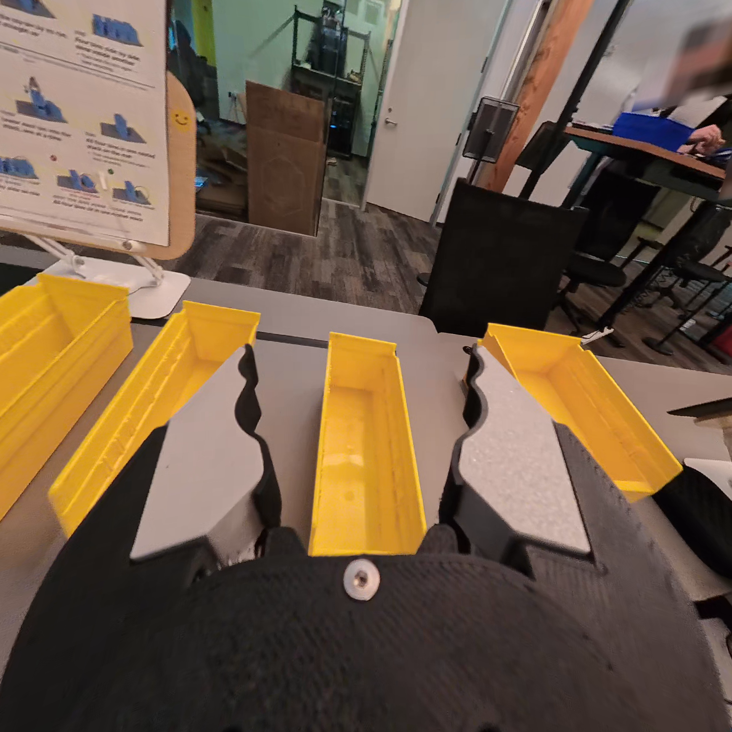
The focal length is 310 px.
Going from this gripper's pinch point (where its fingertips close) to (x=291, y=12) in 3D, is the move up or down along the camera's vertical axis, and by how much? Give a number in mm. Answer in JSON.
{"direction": "up", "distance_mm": 4358}

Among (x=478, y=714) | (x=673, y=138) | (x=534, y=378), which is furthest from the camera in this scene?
(x=673, y=138)

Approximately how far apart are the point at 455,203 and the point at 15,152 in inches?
31.40

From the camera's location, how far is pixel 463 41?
299.9 cm

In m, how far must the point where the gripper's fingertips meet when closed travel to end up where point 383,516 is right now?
0.298

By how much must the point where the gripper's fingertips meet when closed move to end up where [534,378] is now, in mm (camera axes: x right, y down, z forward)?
(373, 40, 523)

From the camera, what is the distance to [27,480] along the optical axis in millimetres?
310

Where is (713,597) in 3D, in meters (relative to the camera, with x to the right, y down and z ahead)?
(0.497, 0.332, 0.440)

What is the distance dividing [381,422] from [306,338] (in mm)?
245

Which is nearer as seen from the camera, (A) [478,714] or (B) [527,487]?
(A) [478,714]

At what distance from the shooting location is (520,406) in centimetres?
9.2

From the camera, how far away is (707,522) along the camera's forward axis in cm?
49.1

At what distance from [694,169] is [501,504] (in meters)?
2.480

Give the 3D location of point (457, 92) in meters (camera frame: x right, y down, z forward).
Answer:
(0.973, -2.899, 3.259)

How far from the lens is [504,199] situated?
810 millimetres

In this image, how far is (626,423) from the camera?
20.30 inches

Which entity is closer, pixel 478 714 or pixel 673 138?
pixel 478 714

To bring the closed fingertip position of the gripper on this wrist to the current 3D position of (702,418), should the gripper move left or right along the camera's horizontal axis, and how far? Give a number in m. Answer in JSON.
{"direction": "right", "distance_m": 0.629}

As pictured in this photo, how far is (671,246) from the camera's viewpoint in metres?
2.290

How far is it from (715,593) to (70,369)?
912 millimetres

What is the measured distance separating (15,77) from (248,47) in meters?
6.726

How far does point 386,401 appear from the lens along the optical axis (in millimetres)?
459

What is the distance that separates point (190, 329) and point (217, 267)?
187.1 cm

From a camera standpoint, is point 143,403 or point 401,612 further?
point 143,403

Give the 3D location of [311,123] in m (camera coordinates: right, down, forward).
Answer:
(-0.398, -1.777, 2.249)

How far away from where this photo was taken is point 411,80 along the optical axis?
3.215m

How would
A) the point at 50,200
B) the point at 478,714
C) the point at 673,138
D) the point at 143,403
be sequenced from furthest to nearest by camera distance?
the point at 673,138 → the point at 50,200 → the point at 143,403 → the point at 478,714
